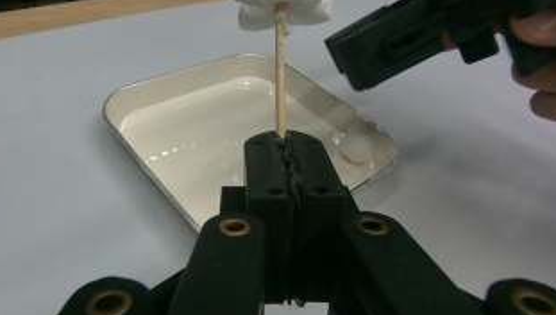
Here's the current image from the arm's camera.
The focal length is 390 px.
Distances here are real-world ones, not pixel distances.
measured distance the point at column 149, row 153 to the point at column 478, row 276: 201 millimetres
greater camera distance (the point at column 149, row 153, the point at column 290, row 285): the point at column 149, row 153
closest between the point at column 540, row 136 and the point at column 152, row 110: the point at column 152, row 110
